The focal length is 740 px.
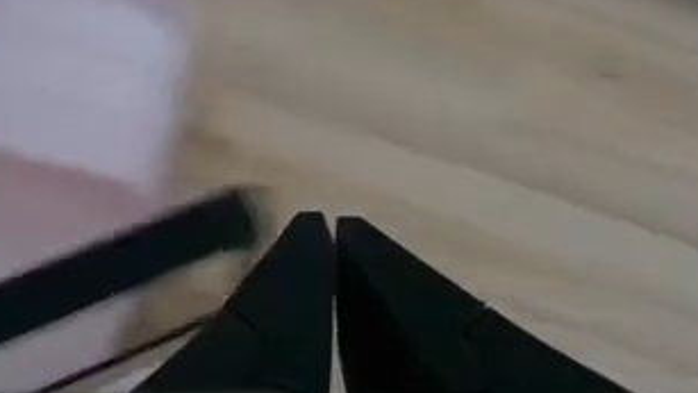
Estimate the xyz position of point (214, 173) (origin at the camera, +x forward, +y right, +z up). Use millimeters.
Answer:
(313, -58, 10)

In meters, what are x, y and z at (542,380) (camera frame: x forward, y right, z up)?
(0.064, 0.016, -0.015)

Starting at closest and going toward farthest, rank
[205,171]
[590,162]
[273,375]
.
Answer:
[273,375] < [205,171] < [590,162]

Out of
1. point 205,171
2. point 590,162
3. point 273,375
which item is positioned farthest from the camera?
point 590,162

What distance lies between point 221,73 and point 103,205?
0.09 metres

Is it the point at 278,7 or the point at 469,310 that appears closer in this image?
the point at 469,310

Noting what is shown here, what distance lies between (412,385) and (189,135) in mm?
258

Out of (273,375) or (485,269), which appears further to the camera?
(485,269)

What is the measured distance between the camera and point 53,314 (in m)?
0.15

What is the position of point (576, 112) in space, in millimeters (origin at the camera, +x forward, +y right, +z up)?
(359, 106, 40)

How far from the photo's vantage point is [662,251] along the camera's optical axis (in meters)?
0.36

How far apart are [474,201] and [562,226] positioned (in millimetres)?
43

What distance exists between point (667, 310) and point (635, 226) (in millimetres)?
39

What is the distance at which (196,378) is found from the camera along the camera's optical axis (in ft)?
0.20

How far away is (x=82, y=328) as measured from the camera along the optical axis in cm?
26.6

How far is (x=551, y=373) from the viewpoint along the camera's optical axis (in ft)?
0.22

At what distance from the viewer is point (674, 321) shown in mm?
354

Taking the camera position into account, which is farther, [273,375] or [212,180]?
[212,180]

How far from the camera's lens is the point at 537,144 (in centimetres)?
35.2

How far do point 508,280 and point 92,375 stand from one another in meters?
0.18

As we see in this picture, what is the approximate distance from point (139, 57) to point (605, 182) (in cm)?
22.1

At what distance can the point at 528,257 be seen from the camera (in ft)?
1.12

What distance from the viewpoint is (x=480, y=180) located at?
1.122ft
